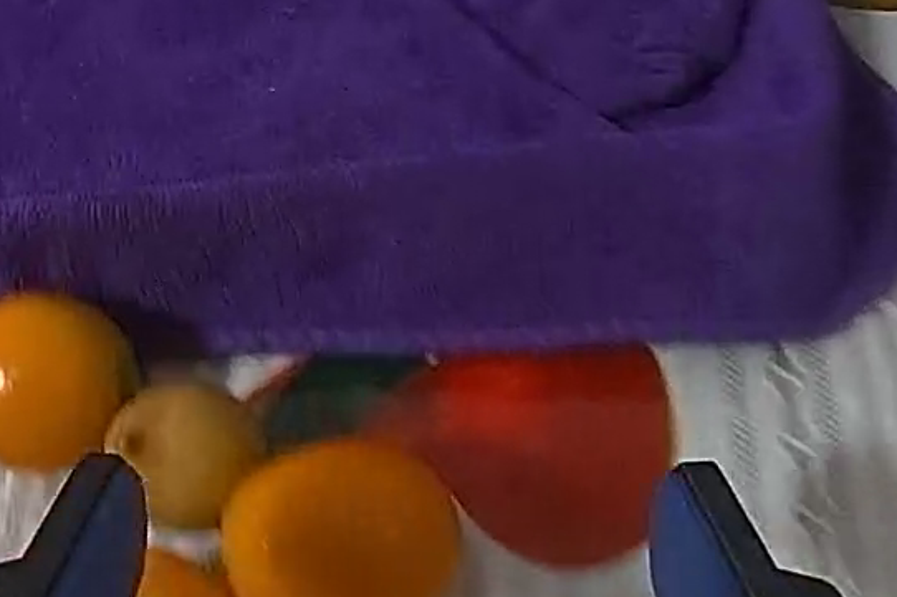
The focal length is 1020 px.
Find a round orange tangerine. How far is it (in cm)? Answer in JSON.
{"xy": [343, 538], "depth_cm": 14.4}
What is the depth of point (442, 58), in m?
0.23
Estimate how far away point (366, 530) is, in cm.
14.5
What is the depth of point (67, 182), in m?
0.23
